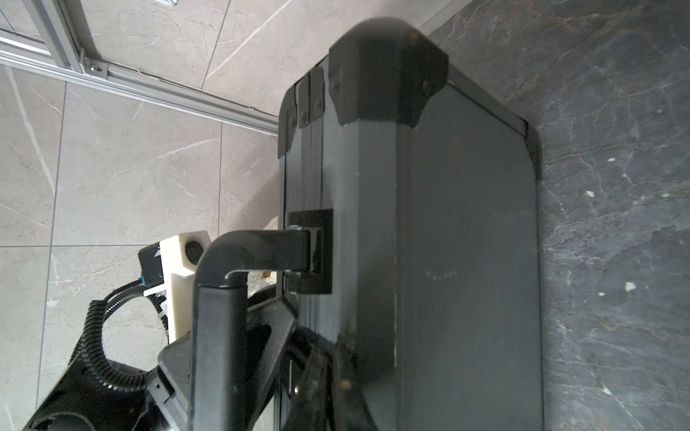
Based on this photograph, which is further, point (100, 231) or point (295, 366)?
point (100, 231)

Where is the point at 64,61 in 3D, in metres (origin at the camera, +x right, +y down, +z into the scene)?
(-0.417, -0.225, 0.375)

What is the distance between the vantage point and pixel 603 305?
0.625ft

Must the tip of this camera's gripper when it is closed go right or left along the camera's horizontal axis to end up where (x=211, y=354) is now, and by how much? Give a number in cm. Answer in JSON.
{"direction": "left", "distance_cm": 4.9}

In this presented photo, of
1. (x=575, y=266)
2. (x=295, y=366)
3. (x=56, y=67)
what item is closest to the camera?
(x=295, y=366)

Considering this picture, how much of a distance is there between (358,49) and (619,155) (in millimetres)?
236

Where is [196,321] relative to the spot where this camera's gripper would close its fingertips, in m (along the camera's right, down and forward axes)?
(-0.056, -0.011, 0.002)

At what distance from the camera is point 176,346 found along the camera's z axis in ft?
0.462

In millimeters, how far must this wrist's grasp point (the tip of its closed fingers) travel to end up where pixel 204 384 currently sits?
55

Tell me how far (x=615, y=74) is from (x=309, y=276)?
0.282m

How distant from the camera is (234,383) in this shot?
0.099 m

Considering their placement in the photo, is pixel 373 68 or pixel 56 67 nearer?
pixel 373 68

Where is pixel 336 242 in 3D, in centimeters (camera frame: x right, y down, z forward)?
(0.1, 1.0, 9.1)

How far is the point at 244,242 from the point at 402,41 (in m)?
0.093

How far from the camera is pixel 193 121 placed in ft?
1.703

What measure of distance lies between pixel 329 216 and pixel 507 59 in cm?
28.4

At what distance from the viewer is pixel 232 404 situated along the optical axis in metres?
0.100

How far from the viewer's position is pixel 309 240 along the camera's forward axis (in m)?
0.100

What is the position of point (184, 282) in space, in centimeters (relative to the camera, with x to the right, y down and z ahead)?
(-11.2, 4.7, 18.1)

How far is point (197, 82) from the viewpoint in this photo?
47.4cm

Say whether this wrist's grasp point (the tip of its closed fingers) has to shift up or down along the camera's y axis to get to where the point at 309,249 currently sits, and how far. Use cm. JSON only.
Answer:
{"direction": "up", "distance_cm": 3.8}

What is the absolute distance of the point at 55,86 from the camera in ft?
1.310

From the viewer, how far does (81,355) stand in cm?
17.2

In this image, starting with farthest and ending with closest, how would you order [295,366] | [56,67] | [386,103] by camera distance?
[56,67] → [295,366] → [386,103]

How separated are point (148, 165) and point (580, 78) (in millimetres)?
626

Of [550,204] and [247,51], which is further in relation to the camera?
[247,51]

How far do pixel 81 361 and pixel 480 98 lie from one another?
312 mm
